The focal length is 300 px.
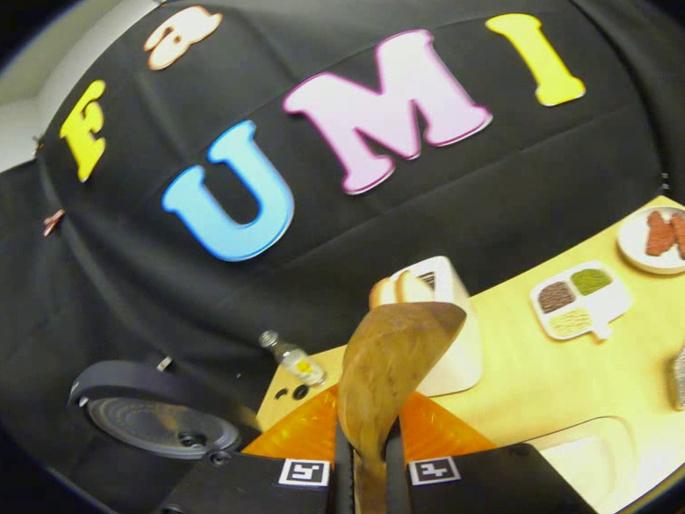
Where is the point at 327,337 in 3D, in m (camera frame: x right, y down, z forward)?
(-0.046, 0.260, 0.796)

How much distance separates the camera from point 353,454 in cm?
7.9

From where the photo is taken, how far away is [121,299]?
0.76 meters

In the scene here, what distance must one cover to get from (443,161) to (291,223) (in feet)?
1.25

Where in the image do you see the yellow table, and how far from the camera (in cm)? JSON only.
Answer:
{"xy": [553, 374], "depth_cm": 30.8}

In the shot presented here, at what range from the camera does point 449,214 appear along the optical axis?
0.59 metres

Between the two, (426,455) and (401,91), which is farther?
(401,91)

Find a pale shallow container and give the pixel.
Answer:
(588,456)

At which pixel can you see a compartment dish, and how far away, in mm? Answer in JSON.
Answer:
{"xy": [579, 298], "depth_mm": 365}

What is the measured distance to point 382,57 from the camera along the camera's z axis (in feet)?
1.52

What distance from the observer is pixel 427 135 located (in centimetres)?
52.9

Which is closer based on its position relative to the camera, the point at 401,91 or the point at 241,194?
the point at 401,91

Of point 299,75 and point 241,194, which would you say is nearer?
point 299,75

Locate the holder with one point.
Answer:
(453, 338)

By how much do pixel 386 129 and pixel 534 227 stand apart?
43.1 cm

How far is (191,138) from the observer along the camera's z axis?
614 mm

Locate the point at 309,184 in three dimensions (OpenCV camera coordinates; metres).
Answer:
(-0.076, -0.184, 0.621)

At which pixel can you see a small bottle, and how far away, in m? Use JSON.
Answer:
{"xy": [292, 357], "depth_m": 0.601}

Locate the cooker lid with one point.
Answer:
(159, 416)

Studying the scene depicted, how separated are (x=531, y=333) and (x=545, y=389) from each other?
0.13 metres

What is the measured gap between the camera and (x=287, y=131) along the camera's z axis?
575 millimetres

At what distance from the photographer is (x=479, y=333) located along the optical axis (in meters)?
0.48

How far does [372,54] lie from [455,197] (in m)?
0.41
